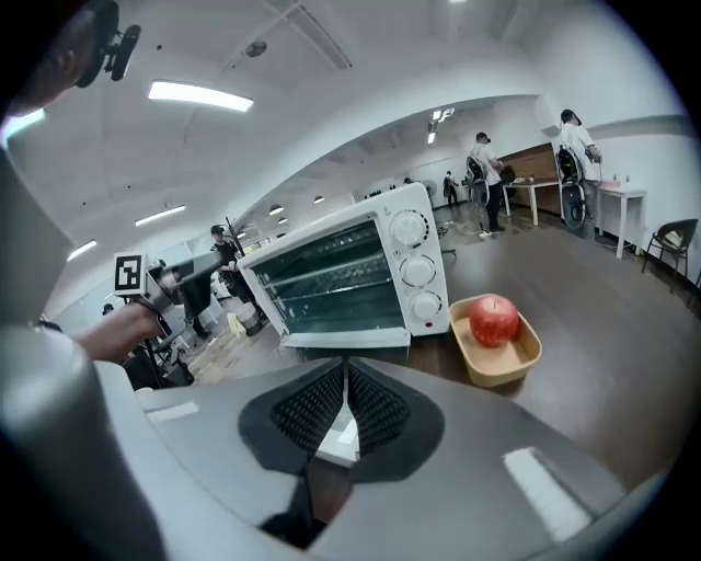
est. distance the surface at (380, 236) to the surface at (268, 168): 3.8 m
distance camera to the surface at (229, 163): 3.0 m
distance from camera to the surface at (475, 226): 3.0 m
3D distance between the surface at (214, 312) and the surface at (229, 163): 3.9 m
